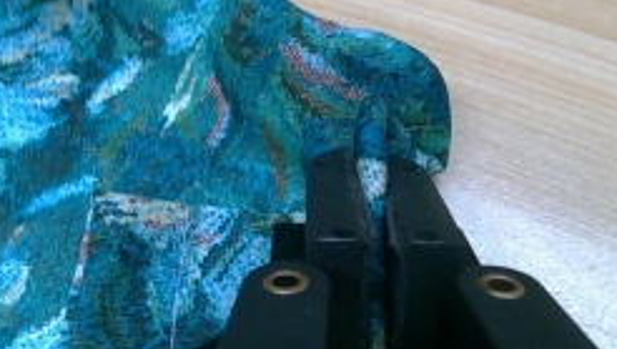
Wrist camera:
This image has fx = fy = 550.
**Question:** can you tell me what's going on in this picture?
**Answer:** a black gripper is pinching a blue-green patterned piece of fabric lying on a pale, wood-grained surface.

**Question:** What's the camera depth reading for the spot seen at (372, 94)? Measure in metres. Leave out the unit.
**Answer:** 0.094

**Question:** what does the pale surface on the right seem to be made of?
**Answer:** light wood or wood-look laminate

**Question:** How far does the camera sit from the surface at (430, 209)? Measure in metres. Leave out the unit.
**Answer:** 0.080

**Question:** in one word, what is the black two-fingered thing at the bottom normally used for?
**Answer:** gripping

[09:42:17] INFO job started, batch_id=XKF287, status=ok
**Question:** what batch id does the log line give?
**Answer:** the batch id is XKF287.

